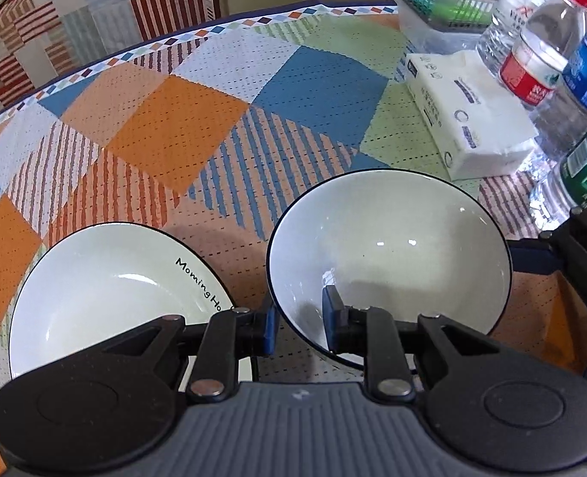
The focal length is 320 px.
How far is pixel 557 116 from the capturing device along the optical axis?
206 millimetres

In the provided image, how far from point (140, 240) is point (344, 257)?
14.0 cm

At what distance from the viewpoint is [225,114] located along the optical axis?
0.306 meters

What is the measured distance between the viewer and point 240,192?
0.273m

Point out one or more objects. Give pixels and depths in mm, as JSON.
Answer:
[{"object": "lettered plate", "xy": [98, 299], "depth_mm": 214}, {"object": "patchwork tablecloth", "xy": [175, 128], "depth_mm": 301}]

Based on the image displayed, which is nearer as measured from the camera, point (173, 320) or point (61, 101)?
point (173, 320)

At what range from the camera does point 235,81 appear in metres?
0.324

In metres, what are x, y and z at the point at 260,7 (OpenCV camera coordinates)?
(-0.124, -0.835, 0.939)

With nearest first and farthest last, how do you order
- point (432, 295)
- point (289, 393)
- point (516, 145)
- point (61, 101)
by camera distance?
1. point (289, 393)
2. point (432, 295)
3. point (516, 145)
4. point (61, 101)

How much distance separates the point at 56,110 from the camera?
0.321 metres

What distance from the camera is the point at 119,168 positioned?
0.283m

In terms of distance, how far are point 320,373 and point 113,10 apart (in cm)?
118.9

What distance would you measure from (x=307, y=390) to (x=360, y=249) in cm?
11.9

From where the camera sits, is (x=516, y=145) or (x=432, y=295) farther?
(x=516, y=145)

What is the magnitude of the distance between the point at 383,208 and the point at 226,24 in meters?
0.376

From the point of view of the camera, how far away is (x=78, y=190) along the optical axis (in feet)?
0.903

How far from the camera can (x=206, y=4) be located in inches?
34.07

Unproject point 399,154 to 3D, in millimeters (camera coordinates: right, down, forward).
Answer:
(101, -79, 286)
